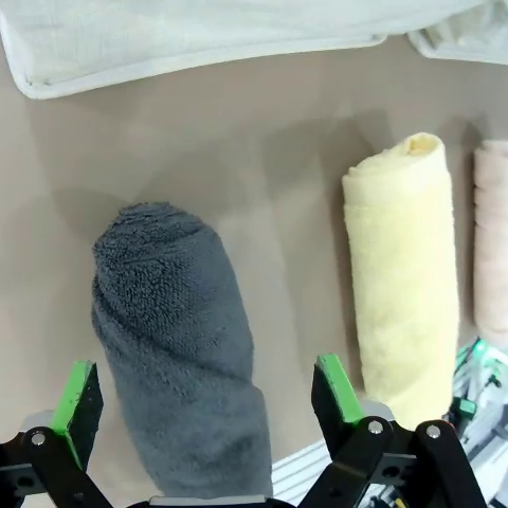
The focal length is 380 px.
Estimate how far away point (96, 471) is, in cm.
24.9
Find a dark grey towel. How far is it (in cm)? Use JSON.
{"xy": [169, 314], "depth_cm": 17.0}
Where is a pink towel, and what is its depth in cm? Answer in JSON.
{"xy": [505, 171], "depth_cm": 26.7}
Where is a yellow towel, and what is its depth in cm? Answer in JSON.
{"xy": [397, 193], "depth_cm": 21.5}
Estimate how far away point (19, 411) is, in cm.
22.4
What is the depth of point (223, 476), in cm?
18.9
